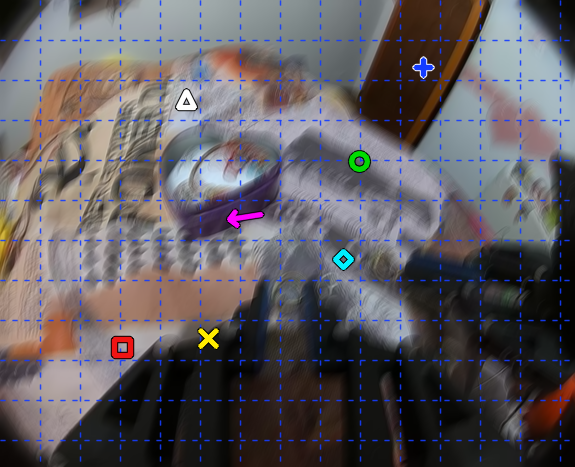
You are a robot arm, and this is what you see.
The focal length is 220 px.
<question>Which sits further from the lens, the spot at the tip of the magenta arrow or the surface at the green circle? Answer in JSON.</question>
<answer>{"result": "surface at the green circle"}</answer>
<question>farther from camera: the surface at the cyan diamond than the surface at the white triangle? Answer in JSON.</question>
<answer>{"result": false}</answer>
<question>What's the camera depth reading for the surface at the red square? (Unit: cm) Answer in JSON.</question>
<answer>{"result_cm": 7.1}</answer>
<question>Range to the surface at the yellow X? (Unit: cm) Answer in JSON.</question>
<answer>{"result_cm": 6.9}</answer>
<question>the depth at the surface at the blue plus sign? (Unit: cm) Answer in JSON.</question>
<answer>{"result_cm": 111.8}</answer>
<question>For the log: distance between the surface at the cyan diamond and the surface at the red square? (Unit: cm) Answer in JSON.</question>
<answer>{"result_cm": 14.7}</answer>
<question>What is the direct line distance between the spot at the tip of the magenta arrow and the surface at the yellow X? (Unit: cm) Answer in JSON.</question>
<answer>{"result_cm": 9.4}</answer>
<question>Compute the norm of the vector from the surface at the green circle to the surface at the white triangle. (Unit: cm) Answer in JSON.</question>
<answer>{"result_cm": 23.4}</answer>
